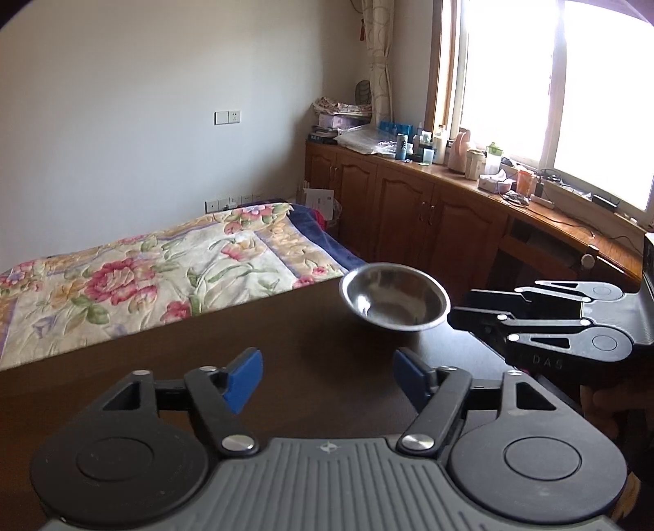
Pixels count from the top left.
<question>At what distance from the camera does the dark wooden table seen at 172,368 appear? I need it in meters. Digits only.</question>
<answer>0.3</answer>
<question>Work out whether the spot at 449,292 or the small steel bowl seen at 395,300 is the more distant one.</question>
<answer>spot at 449,292</answer>
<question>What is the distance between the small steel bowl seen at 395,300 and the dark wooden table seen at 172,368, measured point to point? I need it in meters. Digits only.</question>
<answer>0.3</answer>
